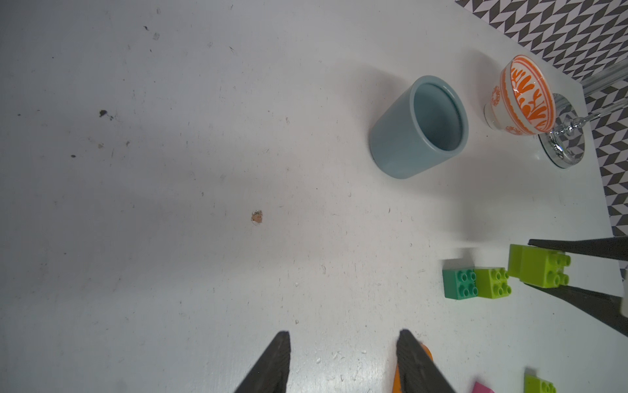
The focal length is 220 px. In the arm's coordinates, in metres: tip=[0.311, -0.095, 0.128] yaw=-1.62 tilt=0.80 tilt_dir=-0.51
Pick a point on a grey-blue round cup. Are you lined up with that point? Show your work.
Grey-blue round cup: at (419, 134)
Where the gripper would land, going straight down: (280, 300)
Error right in the picture ≈ 0.101 m
Error up in the picture ≈ 0.135 m
Picture right, in the arm's axes = (cos(yaw), sin(yaw)) = (cos(-1.62), sin(-1.62)) = (-0.049, -0.999)
Picture up, in the arm's axes = (-sin(yaw), cos(yaw)) = (0.999, -0.049)
Move = error right · picture right + error up · picture up = 0.101 · (-0.049, -0.999) + 0.135 · (0.999, -0.049) = (0.130, -0.108) m
New position = tip + move = (0.311, -0.095) + (0.130, -0.108) = (0.441, -0.203) m
Distance to move = √(0.130² + (-0.108)²) = 0.169 m
Lined up (within 0.02 m)? 0.169 ≥ 0.02, so no
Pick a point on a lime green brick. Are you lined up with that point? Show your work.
Lime green brick: at (491, 279)
Where the gripper would land, going straight down: (280, 300)
Error right in the picture ≈ 0.238 m
Error up in the picture ≈ 0.014 m
Picture right, in the arm's axes = (cos(yaw), sin(yaw)) = (cos(-1.62), sin(-1.62)) = (-0.049, -0.999)
Picture up, in the arm's axes = (-sin(yaw), cos(yaw)) = (0.999, -0.049)
Move = error right · picture right + error up · picture up = 0.238 · (-0.049, -0.999) + 0.014 · (0.999, -0.049) = (0.002, -0.238) m
New position = tip + move = (0.311, -0.095) + (0.002, -0.238) = (0.313, -0.333) m
Distance to move = √(0.002² + (-0.238)²) = 0.238 m
Lined up (within 0.02 m)? 0.238 ≥ 0.02, so no
